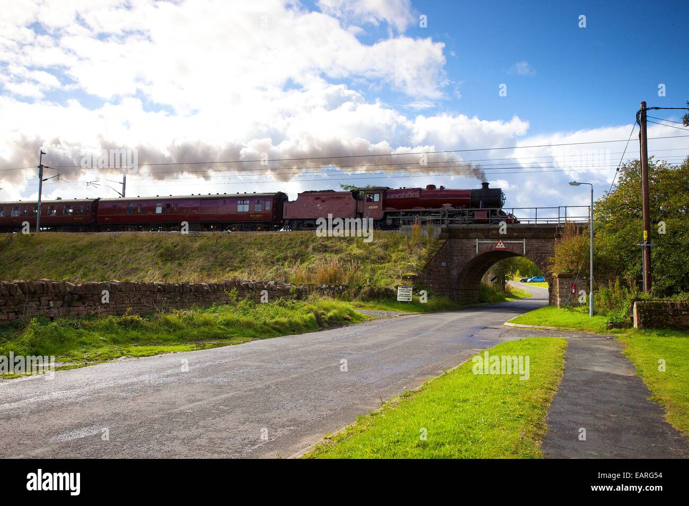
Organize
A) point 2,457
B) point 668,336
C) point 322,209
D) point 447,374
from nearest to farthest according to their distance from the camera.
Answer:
point 2,457, point 447,374, point 668,336, point 322,209

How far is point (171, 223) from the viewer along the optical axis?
4375 cm

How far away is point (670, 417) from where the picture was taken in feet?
20.0

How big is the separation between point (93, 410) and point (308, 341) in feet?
28.4

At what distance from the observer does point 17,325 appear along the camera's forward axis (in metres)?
11.1

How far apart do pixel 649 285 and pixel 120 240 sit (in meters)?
39.7

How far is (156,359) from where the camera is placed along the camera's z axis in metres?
10.9

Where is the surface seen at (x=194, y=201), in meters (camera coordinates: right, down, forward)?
(-13.79, -4.69, 42.44)

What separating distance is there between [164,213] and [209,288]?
27.8 metres

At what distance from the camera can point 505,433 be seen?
503 cm

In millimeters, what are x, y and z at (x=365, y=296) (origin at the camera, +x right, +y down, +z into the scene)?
(1362, 2741, 29344)

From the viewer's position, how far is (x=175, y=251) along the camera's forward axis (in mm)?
39281

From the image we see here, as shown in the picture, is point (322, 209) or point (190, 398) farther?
point (322, 209)

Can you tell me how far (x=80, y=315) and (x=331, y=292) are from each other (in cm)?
1747

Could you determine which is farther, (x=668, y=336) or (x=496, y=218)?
(x=496, y=218)

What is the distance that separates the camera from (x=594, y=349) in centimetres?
1277

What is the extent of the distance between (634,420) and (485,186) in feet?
104

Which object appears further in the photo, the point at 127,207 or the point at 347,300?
the point at 127,207

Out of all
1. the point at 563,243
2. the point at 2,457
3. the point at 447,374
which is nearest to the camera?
the point at 2,457

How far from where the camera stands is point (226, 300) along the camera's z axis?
1958 cm

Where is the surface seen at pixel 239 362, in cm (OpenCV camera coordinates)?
(-243, 254, 1070)

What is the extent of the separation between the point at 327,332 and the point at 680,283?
50.2ft
